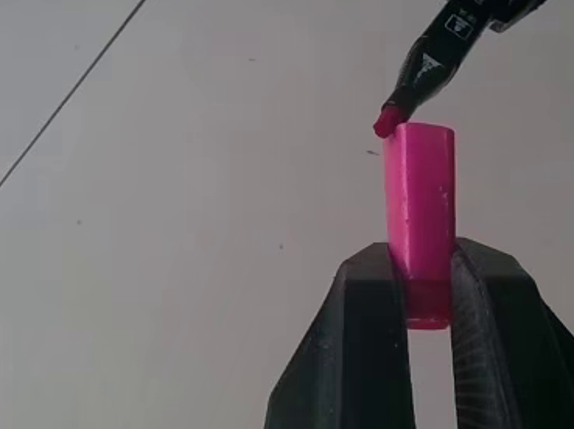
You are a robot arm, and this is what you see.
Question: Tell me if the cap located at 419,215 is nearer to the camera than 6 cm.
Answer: no

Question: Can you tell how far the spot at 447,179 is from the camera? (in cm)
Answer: 9.9 cm

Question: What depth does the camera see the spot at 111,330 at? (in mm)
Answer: 178 mm

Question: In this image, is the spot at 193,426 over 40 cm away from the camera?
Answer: no

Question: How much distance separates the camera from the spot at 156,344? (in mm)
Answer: 173 mm

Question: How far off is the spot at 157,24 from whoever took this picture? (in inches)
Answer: 10.7 in

